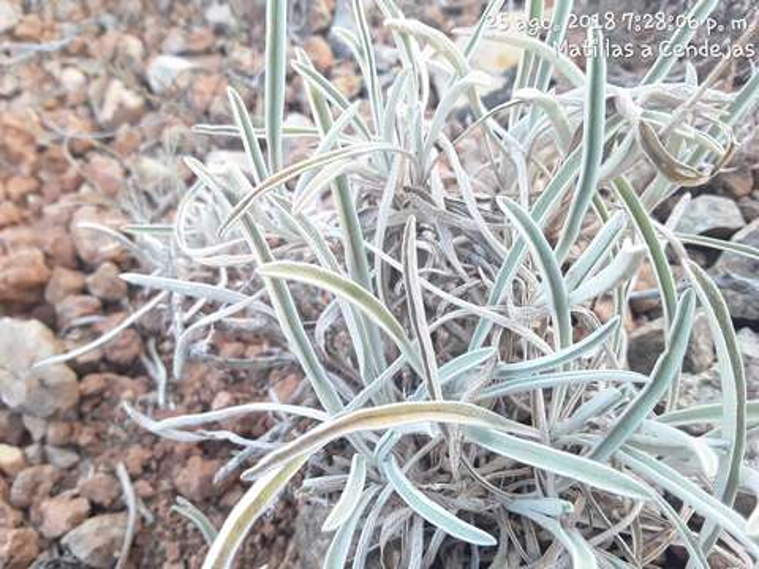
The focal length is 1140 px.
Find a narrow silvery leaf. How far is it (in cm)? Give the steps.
Location: (386, 424)
Edge pixels: (244, 474), (528, 427)
Apparent size = sqrt((528 - 244)^2 + (474 - 427)^2) = 288 px
Physical size ≈ 6.5 cm
Distance from the camera = focal length * physical size / apparent size = 1140 * 6.5 / 288 = 25.7 cm
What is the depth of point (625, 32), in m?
0.383
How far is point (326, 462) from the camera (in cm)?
33.8
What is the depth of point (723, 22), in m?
0.364
